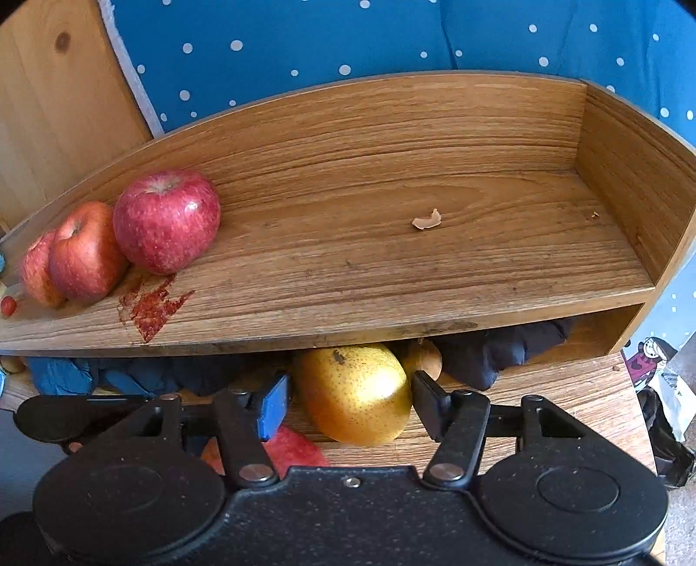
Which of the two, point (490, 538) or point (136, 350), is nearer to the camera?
point (490, 538)

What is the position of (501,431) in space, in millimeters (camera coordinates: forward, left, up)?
(86, -46, -41)

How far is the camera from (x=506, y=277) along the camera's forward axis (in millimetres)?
134

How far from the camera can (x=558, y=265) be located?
13.1cm

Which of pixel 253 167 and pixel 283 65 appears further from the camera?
pixel 253 167

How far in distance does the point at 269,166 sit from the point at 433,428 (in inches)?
6.64

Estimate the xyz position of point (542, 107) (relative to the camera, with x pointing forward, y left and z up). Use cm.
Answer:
(14.4, -11.5, 11.7)

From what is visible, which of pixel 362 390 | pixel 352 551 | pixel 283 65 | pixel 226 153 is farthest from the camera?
pixel 226 153

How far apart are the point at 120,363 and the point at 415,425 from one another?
20.8 cm

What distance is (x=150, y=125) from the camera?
0.541ft

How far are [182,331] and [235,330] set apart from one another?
0.03 meters

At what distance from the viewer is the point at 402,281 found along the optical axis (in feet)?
0.47

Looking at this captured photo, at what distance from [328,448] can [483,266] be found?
0.13 m

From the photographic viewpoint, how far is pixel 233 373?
19.3 centimetres

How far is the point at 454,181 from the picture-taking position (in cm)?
17.9

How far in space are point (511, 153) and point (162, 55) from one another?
224 mm

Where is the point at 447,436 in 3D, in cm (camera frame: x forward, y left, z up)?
(7.0, -2.3, -3.3)

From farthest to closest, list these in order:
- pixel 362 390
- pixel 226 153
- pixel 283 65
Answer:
pixel 226 153 > pixel 283 65 > pixel 362 390

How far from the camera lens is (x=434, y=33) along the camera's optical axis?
13.4cm

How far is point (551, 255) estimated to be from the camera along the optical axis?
13.6 centimetres

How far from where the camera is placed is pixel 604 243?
13.2 centimetres

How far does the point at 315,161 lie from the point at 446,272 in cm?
10.4

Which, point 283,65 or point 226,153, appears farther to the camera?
point 226,153
